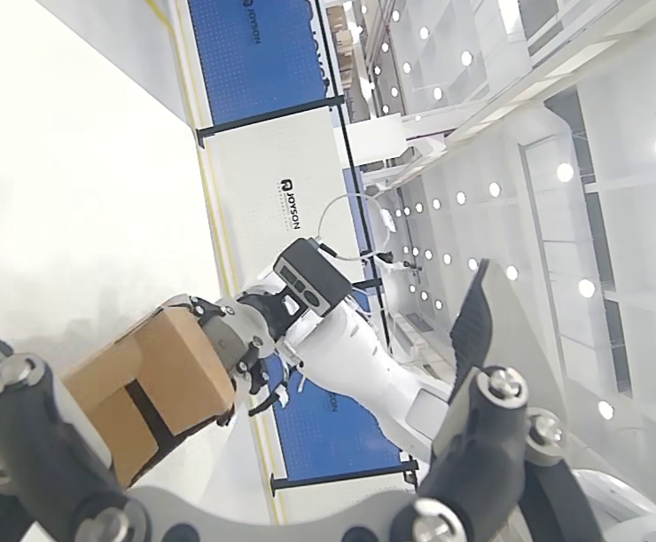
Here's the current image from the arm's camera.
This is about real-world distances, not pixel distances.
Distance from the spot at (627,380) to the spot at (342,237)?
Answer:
13.8 ft
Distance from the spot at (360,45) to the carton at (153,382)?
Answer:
23.3 ft
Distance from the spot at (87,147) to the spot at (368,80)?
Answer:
22.2 ft
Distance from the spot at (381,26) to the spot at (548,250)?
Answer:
13.2 ft
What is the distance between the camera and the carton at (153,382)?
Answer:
0.9 ft
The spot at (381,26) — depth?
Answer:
20.9 ft
